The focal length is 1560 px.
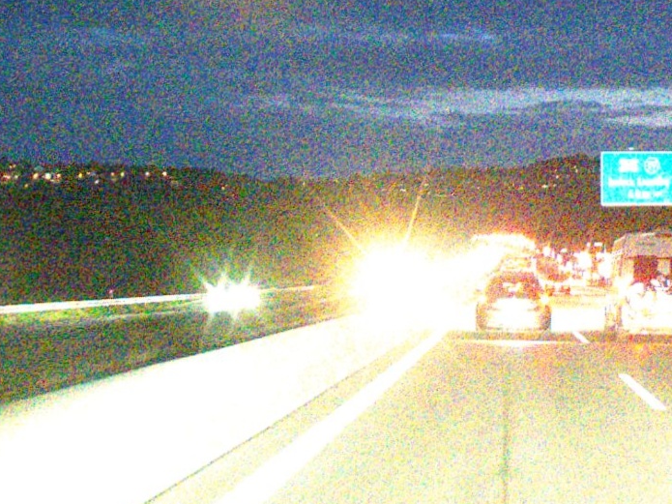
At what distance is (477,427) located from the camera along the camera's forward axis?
15860 mm

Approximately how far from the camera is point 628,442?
47.2 feet

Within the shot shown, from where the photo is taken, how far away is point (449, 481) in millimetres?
11703

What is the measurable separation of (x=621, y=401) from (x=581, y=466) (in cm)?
665

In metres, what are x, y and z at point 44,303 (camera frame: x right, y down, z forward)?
(-14.41, 2.45, 81.04)

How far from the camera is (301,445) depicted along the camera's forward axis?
554 inches

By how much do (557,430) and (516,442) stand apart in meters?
1.24

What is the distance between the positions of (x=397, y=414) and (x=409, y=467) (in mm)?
4799

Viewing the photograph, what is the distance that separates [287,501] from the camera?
1071cm

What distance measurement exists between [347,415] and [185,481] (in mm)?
5902

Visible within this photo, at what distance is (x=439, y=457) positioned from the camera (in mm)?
13242

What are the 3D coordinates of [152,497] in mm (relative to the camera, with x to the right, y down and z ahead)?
(-1184, 1530, 10436)

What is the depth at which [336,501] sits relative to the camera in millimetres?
10740

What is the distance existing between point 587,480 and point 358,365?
12.5 metres

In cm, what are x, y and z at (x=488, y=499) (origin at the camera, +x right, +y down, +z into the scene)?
(105, 163, 1069)

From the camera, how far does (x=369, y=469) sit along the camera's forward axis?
12460 mm

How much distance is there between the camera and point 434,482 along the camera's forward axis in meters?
11.6

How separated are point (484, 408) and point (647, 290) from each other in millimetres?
16892
